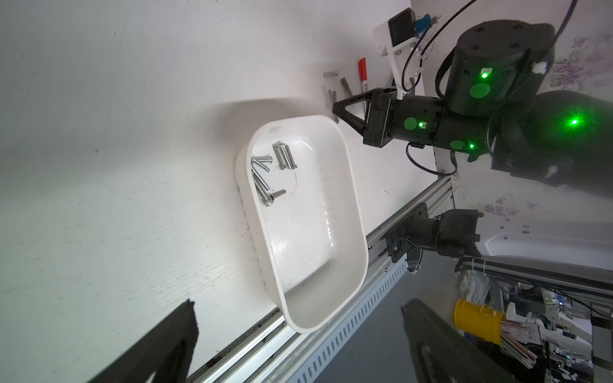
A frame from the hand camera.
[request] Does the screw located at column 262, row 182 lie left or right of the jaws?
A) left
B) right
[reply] A
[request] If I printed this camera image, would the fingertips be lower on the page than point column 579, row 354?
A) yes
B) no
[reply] B
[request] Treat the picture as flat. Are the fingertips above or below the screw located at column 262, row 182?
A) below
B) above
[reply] A
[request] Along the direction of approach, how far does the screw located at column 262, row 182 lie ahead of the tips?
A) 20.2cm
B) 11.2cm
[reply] A
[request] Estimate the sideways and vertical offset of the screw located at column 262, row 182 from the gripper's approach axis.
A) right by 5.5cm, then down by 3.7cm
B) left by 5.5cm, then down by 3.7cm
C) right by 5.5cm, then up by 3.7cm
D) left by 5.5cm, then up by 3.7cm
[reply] B
